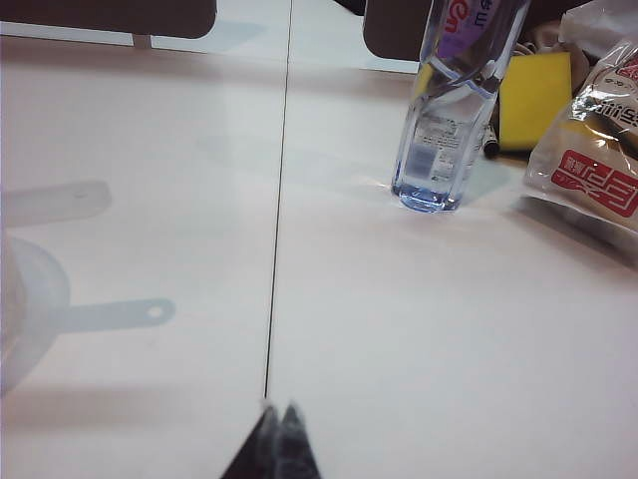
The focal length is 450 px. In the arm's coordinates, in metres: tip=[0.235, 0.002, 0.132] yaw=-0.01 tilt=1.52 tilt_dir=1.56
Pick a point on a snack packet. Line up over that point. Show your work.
Snack packet: at (598, 150)
Where the gripper would land: below the picture
Offset right in the picture ~ 0.214 m
Offset up in the picture ~ 0.270 m
Picture right, in the arm's axes = (cos(yaw), sin(yaw)) = (cos(-0.01), sin(-0.01)) = (1.000, -0.010)
Picture up, in the arm's axes = (-sin(yaw), cos(yaw)) = (0.010, 1.000)
Move = offset right * picture right + offset up * picture up = 0.214 * (1.000, -0.010) + 0.270 * (0.010, 1.000) = (0.217, 0.268) m
Target = tip + move = (0.235, 0.002) + (0.217, 0.268) = (0.452, 0.270) m
Length of the move = sqrt(0.217**2 + 0.268**2) = 0.345 m
Lined up already (within 0.02 m)? 0.345 >= 0.02, so no
